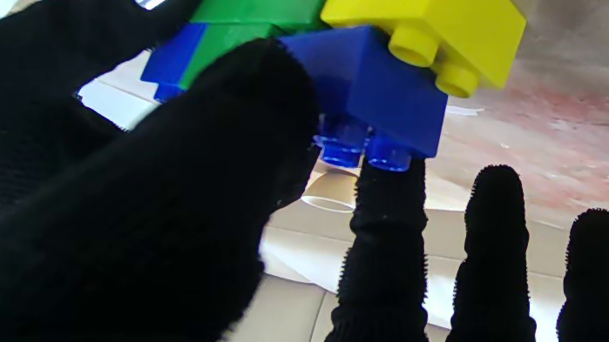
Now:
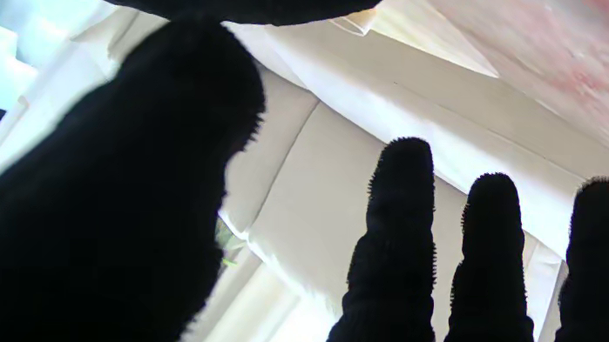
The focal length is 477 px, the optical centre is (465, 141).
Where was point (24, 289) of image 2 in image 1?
on the gripper
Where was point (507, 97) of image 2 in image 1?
hidden
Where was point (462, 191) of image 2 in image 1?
hidden
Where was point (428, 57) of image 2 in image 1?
hidden
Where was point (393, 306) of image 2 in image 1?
on the gripper
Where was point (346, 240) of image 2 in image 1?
out of view
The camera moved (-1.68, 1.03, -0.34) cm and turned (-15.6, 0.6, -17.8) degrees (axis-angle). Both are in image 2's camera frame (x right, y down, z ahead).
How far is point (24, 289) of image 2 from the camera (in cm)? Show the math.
In image 1: it moves with the camera, so can't triangulate
Depth by eye ≈ 4.8 cm
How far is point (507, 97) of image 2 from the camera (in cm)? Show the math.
In image 1: hidden, so can't triangulate
Depth by eye ≈ 57.4 cm
